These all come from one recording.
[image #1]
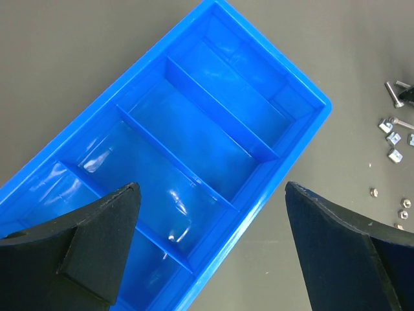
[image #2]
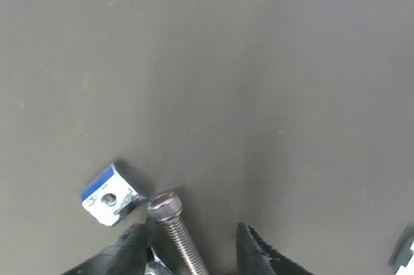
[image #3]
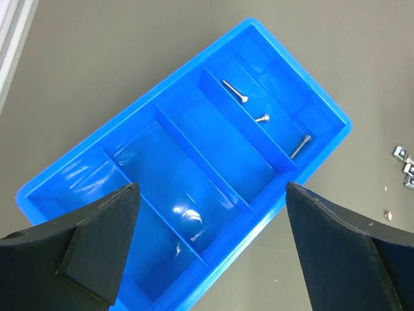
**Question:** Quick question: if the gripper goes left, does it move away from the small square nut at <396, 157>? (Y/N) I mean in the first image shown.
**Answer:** Y

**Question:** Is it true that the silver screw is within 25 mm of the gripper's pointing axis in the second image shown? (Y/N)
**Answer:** Y

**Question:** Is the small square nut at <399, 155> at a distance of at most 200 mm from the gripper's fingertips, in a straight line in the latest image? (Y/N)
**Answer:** N

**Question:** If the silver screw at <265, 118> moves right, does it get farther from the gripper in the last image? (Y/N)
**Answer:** Y

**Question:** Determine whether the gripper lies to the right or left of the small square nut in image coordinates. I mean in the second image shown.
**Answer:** right

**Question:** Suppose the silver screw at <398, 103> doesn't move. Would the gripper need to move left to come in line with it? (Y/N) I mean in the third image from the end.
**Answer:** N

